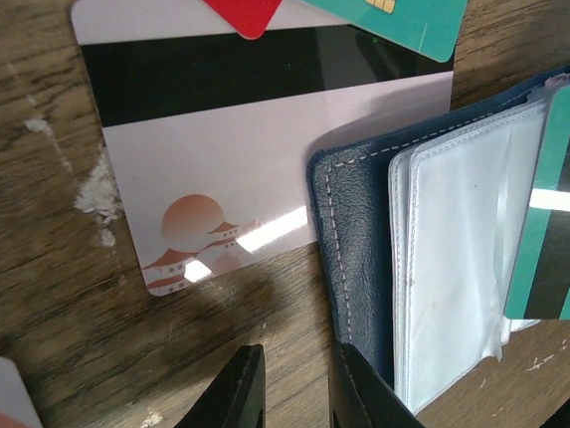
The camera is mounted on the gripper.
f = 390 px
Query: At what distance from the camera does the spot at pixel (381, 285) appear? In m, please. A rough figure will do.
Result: Close to 0.11m.
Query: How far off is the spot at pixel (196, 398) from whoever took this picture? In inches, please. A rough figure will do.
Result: About 4in from the camera.
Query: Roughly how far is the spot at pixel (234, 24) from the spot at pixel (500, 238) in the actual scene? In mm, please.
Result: Somewhere around 98mm.
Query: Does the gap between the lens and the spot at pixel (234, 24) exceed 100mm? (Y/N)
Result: N
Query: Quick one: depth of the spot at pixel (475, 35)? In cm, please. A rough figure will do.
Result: It's roughly 10cm from the lens.
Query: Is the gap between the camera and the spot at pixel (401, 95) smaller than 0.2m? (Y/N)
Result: Y
